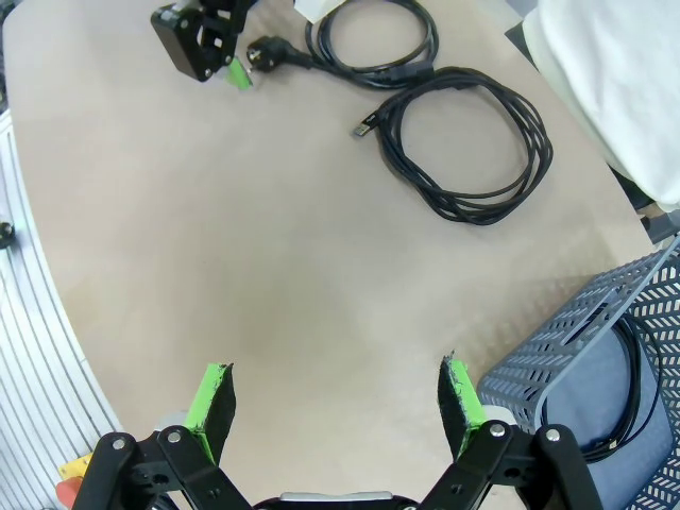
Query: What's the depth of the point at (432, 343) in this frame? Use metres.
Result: I'd estimate 0.330 metres.
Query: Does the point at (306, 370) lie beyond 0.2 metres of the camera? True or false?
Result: true
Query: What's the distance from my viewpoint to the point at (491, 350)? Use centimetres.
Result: Estimated at 33.1 centimetres.
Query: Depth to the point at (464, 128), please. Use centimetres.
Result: I'd estimate 36.7 centimetres.
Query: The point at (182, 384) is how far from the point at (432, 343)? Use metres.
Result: Roughly 0.228 metres in a straight line.
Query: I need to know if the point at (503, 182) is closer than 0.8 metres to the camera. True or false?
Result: true
